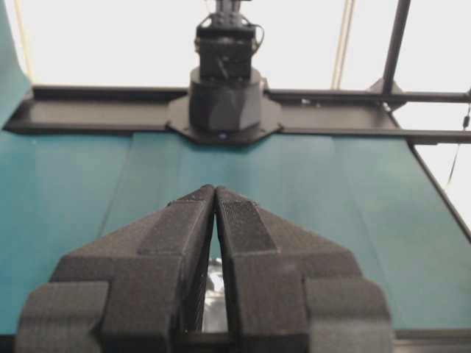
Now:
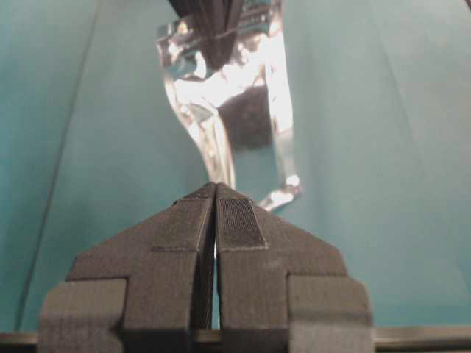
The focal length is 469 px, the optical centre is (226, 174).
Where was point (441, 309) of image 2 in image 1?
out of view
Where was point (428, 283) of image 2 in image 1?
out of view
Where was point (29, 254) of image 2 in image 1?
out of view
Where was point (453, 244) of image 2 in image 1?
out of view
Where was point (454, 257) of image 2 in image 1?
out of view
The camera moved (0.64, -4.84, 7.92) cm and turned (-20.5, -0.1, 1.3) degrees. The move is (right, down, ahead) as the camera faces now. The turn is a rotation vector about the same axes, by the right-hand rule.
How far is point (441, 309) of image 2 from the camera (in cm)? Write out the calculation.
Match in image 1: out of view, so can't triangulate
Depth ~ 36.5 cm
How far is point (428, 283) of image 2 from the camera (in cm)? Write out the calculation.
Match in image 1: out of view, so can't triangulate
Depth ~ 37.6 cm
